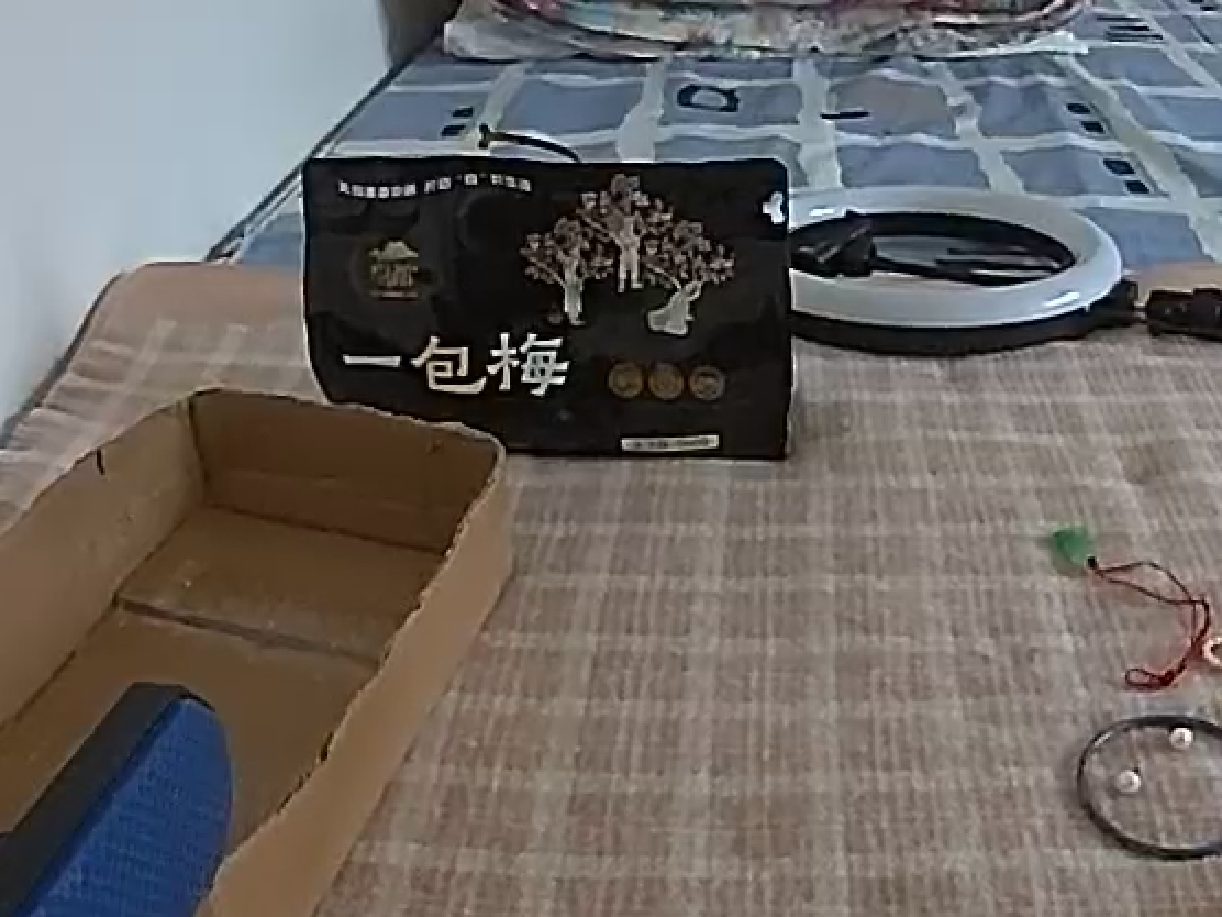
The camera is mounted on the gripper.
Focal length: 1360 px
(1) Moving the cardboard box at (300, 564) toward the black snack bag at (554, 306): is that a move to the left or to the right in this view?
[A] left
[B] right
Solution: B
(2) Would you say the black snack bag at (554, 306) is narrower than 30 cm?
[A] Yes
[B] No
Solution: A
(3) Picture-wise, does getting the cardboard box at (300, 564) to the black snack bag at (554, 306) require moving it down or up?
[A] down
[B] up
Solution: B
